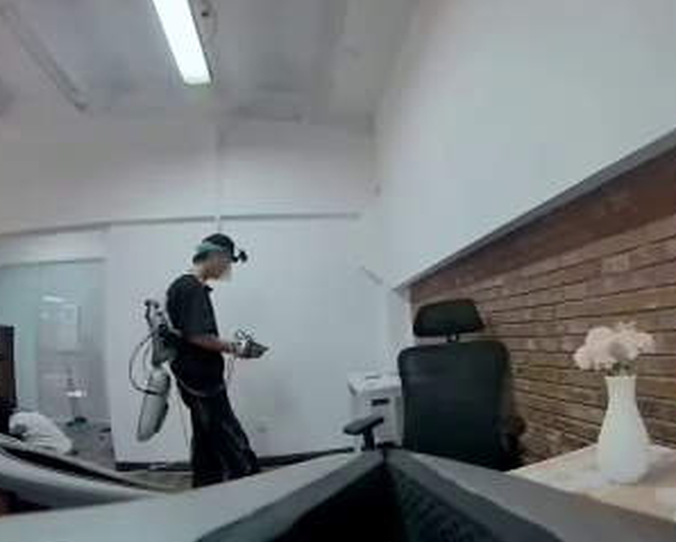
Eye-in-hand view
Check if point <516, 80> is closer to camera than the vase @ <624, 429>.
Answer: nope
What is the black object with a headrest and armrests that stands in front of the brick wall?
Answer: It is an office chair.
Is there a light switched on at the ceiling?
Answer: Yes, a light on the ceiling is switched on.
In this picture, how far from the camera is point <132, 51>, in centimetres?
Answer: about 245 cm
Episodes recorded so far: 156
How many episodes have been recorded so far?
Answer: A total of 156 episodes have been recorded so far.
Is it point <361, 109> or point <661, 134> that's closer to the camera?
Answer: point <661, 134>
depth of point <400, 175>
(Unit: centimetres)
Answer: about 248 cm
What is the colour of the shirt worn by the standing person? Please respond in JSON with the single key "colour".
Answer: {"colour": "black"}
